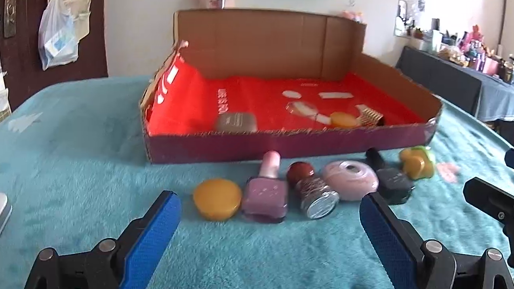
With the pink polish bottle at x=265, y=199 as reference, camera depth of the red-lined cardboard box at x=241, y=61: farther.
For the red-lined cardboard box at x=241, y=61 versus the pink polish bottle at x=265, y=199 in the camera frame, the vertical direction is up.
